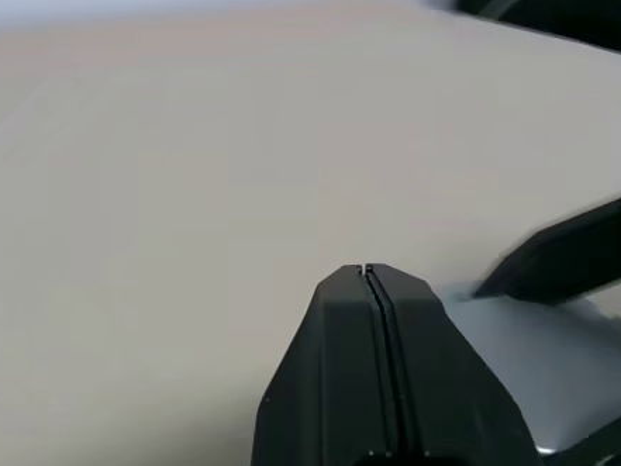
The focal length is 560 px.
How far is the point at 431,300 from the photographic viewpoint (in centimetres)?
7.7

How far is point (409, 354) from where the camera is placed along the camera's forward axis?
2.61 inches

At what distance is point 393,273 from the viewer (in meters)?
0.088

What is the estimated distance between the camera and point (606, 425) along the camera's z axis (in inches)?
4.75

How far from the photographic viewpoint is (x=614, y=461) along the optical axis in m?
0.111

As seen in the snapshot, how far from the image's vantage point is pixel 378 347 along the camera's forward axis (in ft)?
0.222

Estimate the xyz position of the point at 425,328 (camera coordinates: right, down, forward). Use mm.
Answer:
(15, 12, 71)

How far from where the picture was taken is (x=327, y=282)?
0.086 metres

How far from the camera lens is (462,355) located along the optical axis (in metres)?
0.068

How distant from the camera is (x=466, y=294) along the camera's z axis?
0.180 meters
